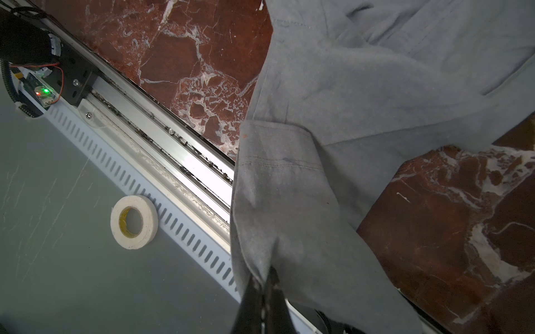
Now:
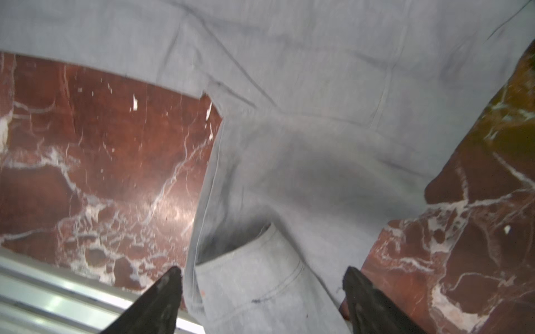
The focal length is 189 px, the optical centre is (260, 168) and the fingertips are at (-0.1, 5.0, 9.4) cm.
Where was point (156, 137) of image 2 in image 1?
[268, 33]
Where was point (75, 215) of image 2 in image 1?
[194, 77]
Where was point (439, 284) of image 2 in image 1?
[482, 223]
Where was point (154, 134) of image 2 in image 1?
[267, 30]
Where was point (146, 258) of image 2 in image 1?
[231, 122]
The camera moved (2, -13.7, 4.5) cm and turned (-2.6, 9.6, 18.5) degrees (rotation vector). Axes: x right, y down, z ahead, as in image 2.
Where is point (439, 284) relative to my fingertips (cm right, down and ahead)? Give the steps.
Match in image 1: (482, 223)
Lens distortion: small
Without the rotation = (482, 223) rotated by (2.6, -9.6, -18.5) degrees = (422, 149)
Disparity in y = 149 − 284 = -135 px
Pixels from centre = 149 − 168 = -19 px
Depth = (focal length × move down − pixels from centre × move ahead) / disparity = (189 × (-13.7) − (-19) × 4.5) / (-135) = (-2589.3 − (-85.5)) / (-135) = -2503.8 / (-135) = 18.5 cm
Right of the camera ≈ 17.6 cm
Down from the camera ≈ 10.6 cm
Offset = (right, down, depth) − fingertips = (17.6, 10.6, 18.5) − (-0.1, 5.0, 9.4) = (17.7, 5.6, 9.1) cm
Between the fingers? no
